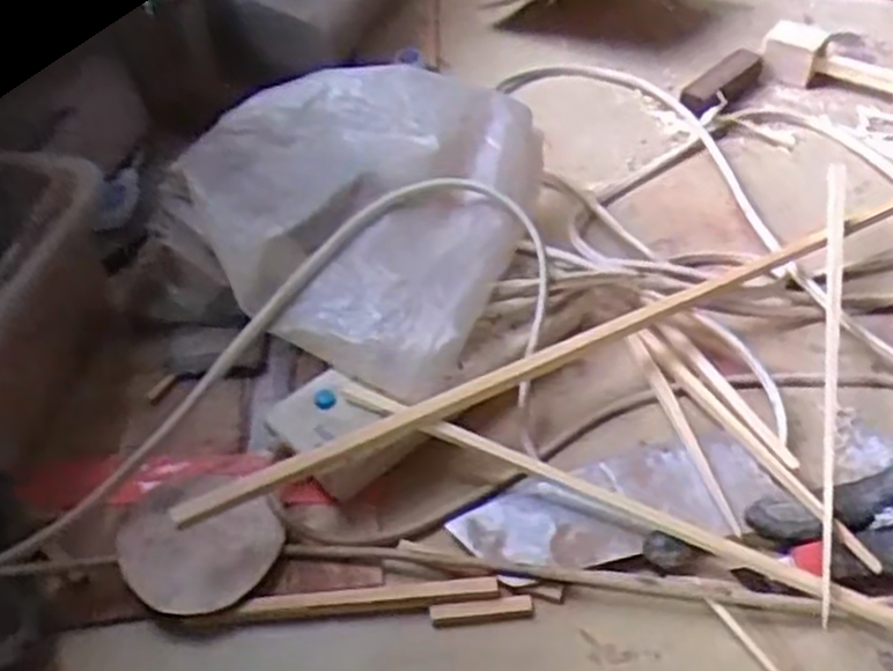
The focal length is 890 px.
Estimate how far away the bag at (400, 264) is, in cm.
62.4
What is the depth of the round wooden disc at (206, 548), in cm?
51.9
